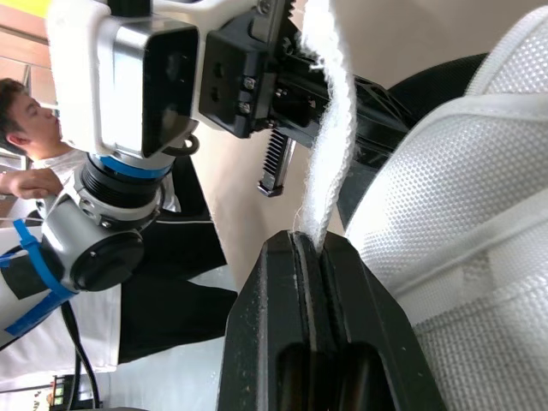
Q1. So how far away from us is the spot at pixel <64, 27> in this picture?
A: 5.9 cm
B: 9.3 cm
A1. B: 9.3 cm

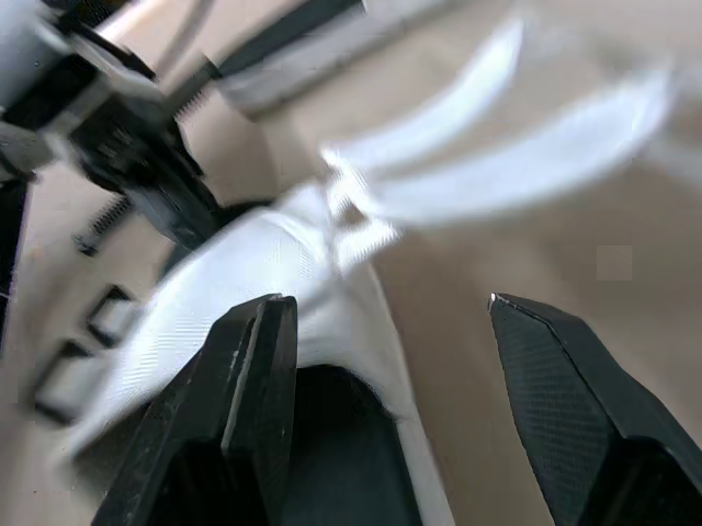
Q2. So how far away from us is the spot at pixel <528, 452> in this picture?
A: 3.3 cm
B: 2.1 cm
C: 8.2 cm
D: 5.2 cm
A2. C: 8.2 cm

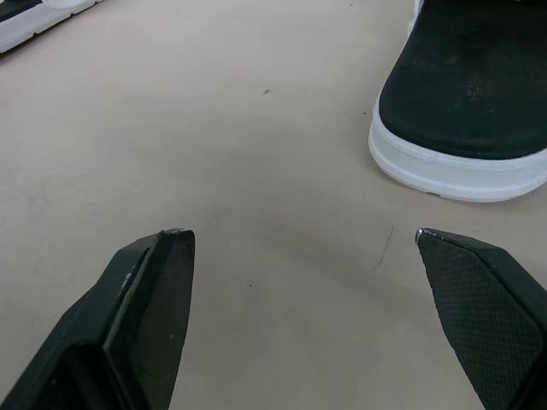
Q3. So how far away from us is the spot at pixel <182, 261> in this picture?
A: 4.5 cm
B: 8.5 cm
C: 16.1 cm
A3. B: 8.5 cm

